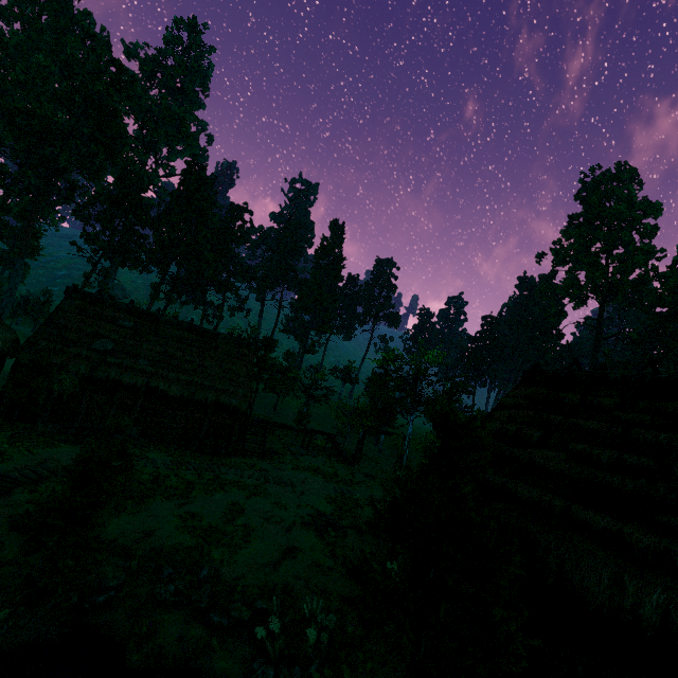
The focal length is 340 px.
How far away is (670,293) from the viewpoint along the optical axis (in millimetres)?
48156

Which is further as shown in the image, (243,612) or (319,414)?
(319,414)

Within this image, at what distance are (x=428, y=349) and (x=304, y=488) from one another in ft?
185

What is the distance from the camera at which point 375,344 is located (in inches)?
2803

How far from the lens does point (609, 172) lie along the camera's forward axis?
59625mm

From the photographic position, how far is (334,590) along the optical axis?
7262mm

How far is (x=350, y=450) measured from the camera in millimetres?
36812

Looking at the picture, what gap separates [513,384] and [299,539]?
64774mm

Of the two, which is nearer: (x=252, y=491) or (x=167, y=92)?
(x=252, y=491)

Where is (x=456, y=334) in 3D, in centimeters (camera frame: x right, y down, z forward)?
(2661, -108, 7706)

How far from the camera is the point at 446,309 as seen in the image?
7662 cm

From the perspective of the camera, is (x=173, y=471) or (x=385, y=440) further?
(x=385, y=440)

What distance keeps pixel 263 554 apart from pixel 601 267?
5958 centimetres

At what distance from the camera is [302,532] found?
42.9ft

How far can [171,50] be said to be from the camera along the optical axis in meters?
60.6

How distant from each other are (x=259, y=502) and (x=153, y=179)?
55221 millimetres

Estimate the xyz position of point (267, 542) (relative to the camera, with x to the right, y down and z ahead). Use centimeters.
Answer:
(-253, 722, 1200)

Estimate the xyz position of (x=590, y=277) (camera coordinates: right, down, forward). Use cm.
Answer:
(3695, -910, 4978)

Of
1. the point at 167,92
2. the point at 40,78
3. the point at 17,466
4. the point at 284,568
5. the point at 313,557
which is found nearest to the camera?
the point at 284,568

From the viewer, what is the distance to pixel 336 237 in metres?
64.9

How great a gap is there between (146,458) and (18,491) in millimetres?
5479

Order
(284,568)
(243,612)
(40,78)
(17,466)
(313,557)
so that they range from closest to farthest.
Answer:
1. (243,612)
2. (284,568)
3. (313,557)
4. (17,466)
5. (40,78)

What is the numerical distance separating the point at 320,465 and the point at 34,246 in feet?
197
